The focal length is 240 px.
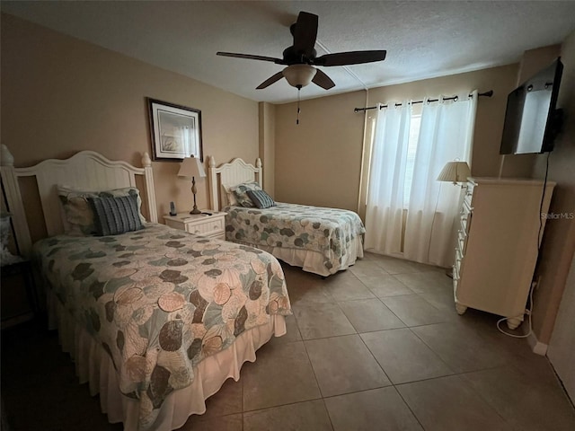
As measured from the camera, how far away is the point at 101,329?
42.8 inches

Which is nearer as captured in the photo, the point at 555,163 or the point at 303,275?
the point at 555,163

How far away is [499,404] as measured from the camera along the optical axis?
1295mm

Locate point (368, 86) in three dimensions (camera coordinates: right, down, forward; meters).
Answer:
(1.11, -1.77, 3.22)

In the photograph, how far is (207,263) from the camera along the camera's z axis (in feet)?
4.61

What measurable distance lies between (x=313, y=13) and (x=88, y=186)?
2.35 m

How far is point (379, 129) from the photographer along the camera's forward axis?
10.7ft

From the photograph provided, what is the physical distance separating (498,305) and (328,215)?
1.74m

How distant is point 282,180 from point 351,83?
1.90 metres

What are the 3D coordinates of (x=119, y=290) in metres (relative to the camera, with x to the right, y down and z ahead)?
(-0.78, 0.35, 1.09)

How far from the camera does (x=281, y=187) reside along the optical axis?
14.4ft

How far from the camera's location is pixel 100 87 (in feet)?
7.09

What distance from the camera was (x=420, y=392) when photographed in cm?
136

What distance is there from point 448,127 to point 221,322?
10.5 ft

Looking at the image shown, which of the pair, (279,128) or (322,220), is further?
(279,128)

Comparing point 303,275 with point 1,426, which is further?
point 303,275

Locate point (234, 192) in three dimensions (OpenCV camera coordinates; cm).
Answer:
(-79, -34, 345)

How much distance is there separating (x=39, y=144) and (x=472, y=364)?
3.58 meters

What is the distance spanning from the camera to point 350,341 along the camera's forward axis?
1.77 meters

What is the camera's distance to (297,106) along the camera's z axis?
3.83 m

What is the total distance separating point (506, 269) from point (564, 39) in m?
1.98

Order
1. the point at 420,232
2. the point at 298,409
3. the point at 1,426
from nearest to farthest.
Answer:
1. the point at 1,426
2. the point at 298,409
3. the point at 420,232

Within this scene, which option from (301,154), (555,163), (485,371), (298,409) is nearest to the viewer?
(298,409)
